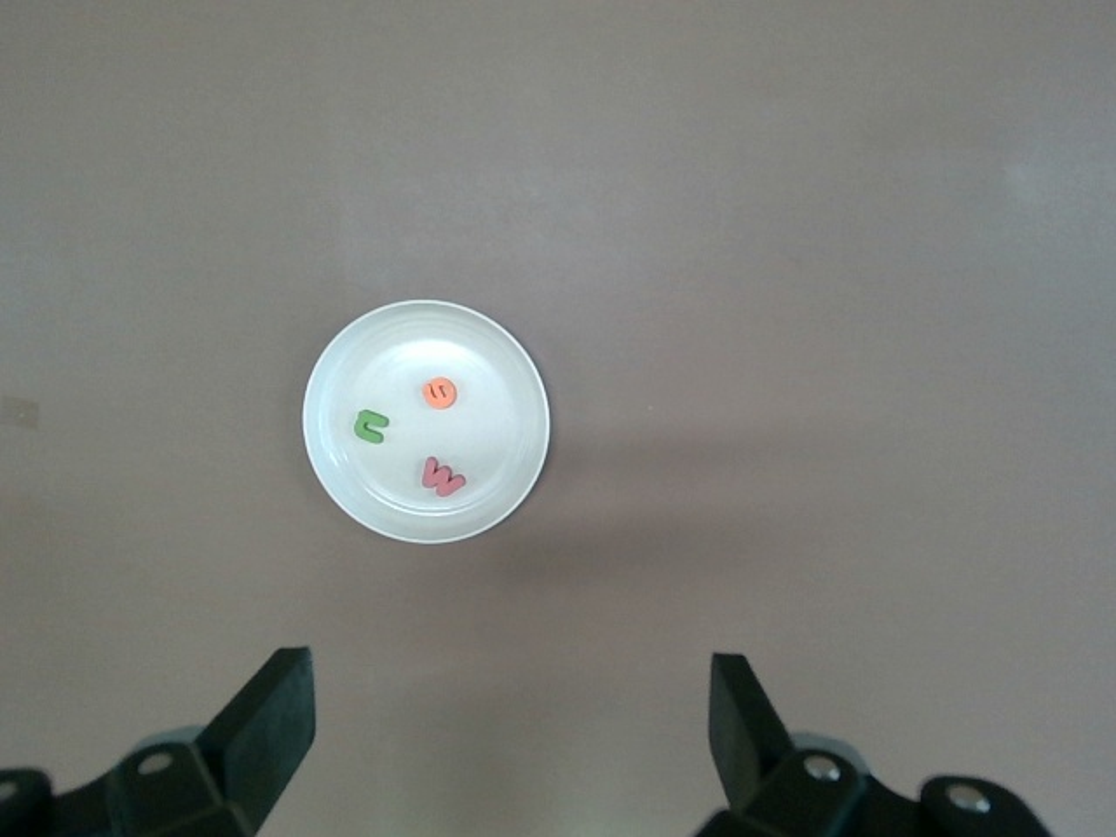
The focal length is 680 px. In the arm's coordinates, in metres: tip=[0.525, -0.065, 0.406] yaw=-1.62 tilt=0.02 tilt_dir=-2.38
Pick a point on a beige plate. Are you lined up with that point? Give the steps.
Beige plate: at (496, 367)
Going straight down, the gripper lands at: (539, 435)
Offset right in the image ≈ -0.035 m
Offset up in the image ≈ 0.055 m
Image right, in the arm's axes = (cos(yaw), sin(yaw)) = (cos(-1.62), sin(-1.62)) = (-0.049, -0.999)
Image up, in the arm's axes = (-sin(yaw), cos(yaw)) = (0.999, -0.049)
Move = offset right * image right + offset up * image up = -0.035 * (-0.049, -0.999) + 0.055 * (0.999, -0.049) = (0.057, 0.032) m
New position = tip + move = (0.525, -0.065) + (0.057, 0.032) = (0.582, -0.033) m
Length of the move = sqrt(0.057^2 + 0.032^2) = 0.065 m
Lined up (within 0.02 m)? 0.065 >= 0.02, so no
